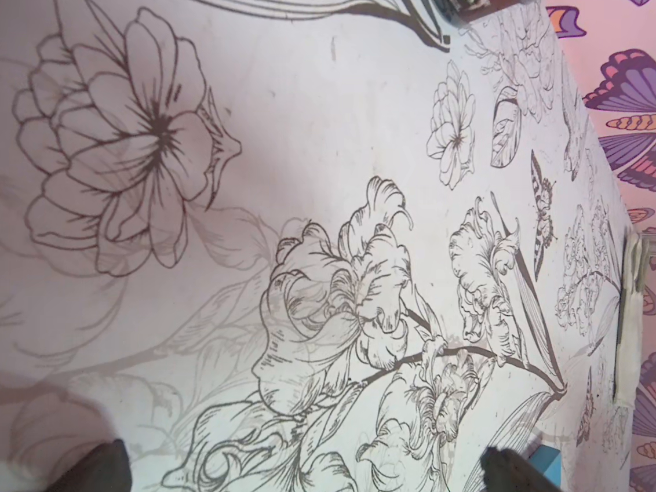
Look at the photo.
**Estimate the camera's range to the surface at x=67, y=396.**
approx. 86 mm

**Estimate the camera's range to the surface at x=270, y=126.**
approx. 126 mm

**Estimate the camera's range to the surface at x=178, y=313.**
approx. 104 mm

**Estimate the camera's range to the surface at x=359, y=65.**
approx. 157 mm

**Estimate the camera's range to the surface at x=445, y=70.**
approx. 209 mm

